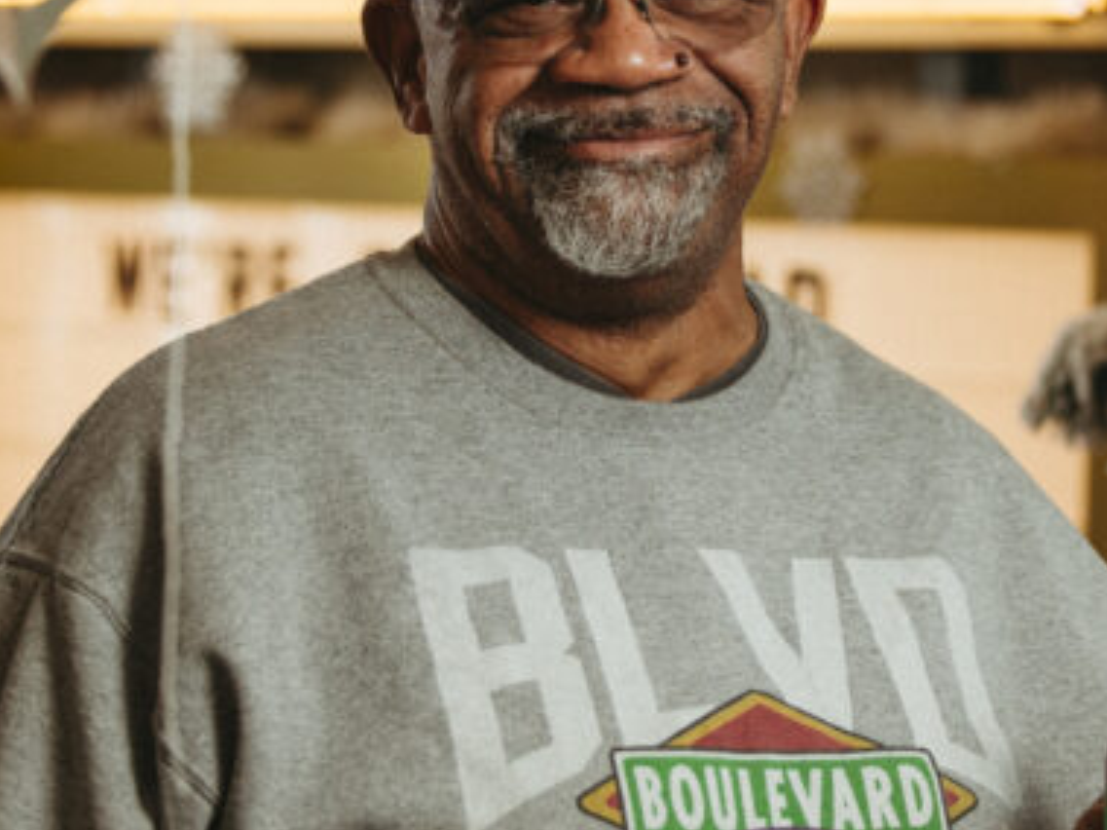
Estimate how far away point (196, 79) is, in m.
3.98
